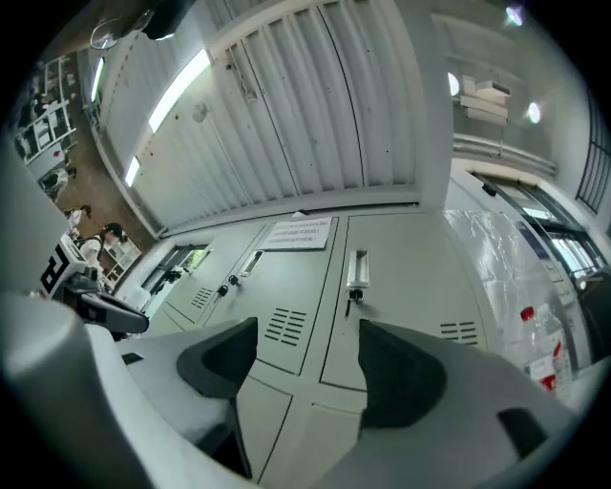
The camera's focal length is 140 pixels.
Looking through the camera, pixel (267,217) is about 1.70 metres away.
Pixel (347,158) and pixel (371,193) sit about 0.41 metres from each other.
The actual distance between pixel (342,162) and pixel (221,306) is close to 1.46 metres.
The depth of pixel (221,306) is 0.32 metres.
The direct distance between pixel (350,292) and pixel (267,217) works out to 1.62 metres.
Of pixel (412,219) and pixel (342,162), the one nearer the lens is pixel (412,219).
Ranking pixel (350,292) and pixel (371,193) by depth, the farther comes out as pixel (371,193).
Pixel (347,158) is at a depth of 1.21 metres.
